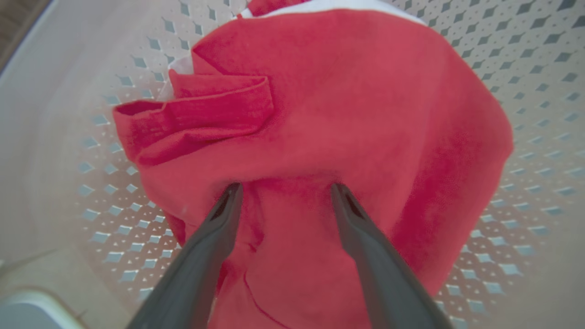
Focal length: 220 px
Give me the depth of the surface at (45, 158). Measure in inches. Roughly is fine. Roughly 4in.
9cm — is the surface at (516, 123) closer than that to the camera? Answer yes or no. No.
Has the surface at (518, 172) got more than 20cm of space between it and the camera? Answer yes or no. No.
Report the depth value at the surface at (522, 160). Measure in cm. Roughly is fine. It's roughly 13cm from the lens.
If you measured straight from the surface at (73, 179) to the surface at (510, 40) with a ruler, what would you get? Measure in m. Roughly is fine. 0.27m
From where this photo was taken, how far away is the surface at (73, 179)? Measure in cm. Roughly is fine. Maybe 12cm.
